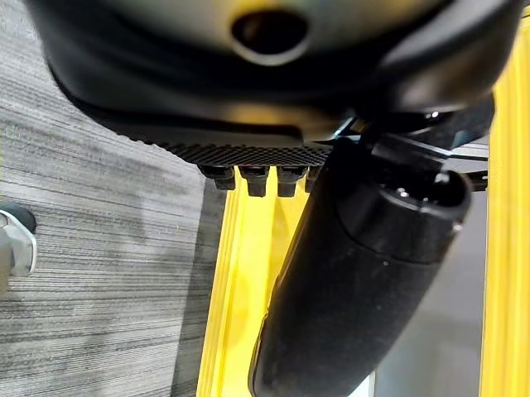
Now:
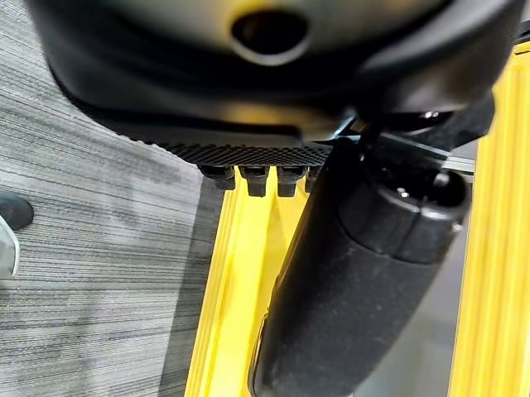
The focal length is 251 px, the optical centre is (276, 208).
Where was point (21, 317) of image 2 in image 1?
[25, 329]
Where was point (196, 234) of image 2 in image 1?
[201, 239]
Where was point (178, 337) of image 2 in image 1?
[187, 345]
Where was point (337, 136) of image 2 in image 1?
on the gripper
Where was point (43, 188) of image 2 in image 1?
[45, 197]
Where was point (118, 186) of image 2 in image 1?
[120, 193]
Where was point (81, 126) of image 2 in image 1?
[81, 135]
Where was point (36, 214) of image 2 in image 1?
[39, 224]
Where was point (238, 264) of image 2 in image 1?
[244, 266]
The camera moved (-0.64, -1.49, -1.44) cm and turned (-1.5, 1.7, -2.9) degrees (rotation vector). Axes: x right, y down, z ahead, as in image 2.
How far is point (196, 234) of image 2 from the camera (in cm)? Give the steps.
Same point in image 1: (201, 239)
Lens distortion: small
With the camera's turn undone = (201, 239) rotated by (1.5, -1.7, 2.9) degrees = (192, 229)
Shift in y = 229 − 234 = -5 px, too small to triangulate
Depth by eye ≈ 61.3 cm
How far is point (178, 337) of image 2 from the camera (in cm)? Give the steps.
Same point in image 1: (187, 345)
Lens distortion: small
With the camera's turn undone = (187, 345) rotated by (1.5, -1.7, 2.9) degrees = (173, 333)
Shift in x = 173 − 178 = -5 px, too small to triangulate
Depth by eye ≈ 59.1 cm
